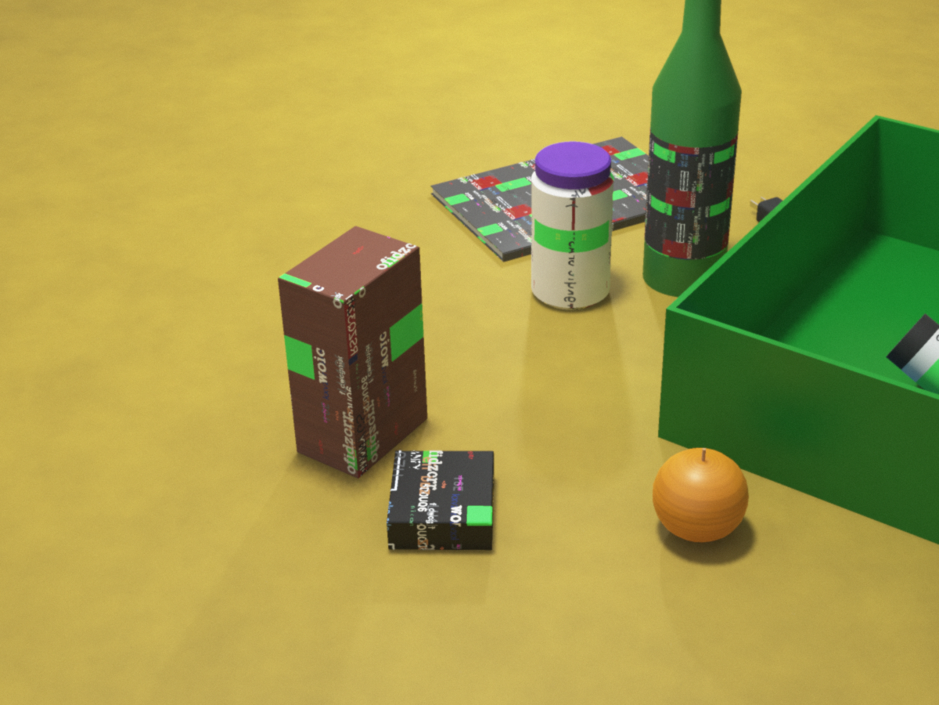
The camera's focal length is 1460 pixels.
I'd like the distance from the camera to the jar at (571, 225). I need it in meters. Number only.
1.26
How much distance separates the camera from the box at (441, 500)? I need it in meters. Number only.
1.06
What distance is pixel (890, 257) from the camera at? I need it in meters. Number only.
1.37
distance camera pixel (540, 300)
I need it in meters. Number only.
1.33
